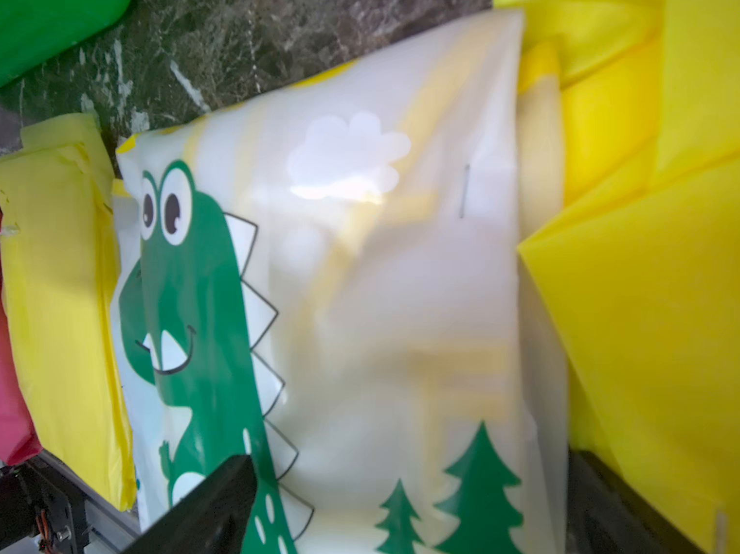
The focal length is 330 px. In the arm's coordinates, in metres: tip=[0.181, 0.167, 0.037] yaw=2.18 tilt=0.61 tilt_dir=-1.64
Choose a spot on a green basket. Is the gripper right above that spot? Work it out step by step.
Green basket: at (35, 35)
Going straight down, the gripper lands at: (405, 474)
Gap right in the image: about -0.255 m
Gap up in the image: about 0.179 m
Image right, in the arm's axes = (cos(yaw), sin(yaw)) = (cos(2.18), sin(2.18)) = (-0.572, 0.820)
Image up, in the arm's axes = (-sin(yaw), cos(yaw)) = (-0.820, -0.572)
Move = gap right * image right + gap up * image up = -0.255 * (-0.572, 0.820) + 0.179 * (-0.820, -0.572) = (-0.001, -0.311) m
New position = tip + move = (0.181, 0.167) + (-0.001, -0.311) = (0.180, -0.144) m
Length of the move = sqrt((-0.001)^2 + (-0.311)^2) = 0.311 m
Lined up (within 0.02 m)? 0.311 >= 0.02, so no
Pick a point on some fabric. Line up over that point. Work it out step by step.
Fabric: at (52, 182)
Going straight down, the gripper lands at: (405, 474)
Gap right in the image: about -0.269 m
Gap up in the image: about 0.100 m
Image right, in the arm's axes = (cos(yaw), sin(yaw)) = (cos(2.18), sin(2.18)) = (-0.572, 0.820)
Image up, in the arm's axes = (-sin(yaw), cos(yaw)) = (-0.820, -0.572)
Move = gap right * image right + gap up * image up = -0.269 * (-0.572, 0.820) + 0.100 * (-0.820, -0.572) = (0.072, -0.278) m
New position = tip + move = (0.181, 0.167) + (0.072, -0.278) = (0.253, -0.111) m
Length of the move = sqrt(0.072^2 + (-0.278)^2) = 0.287 m
Lined up to begin with (within 0.02 m)? 0.287 >= 0.02, so no
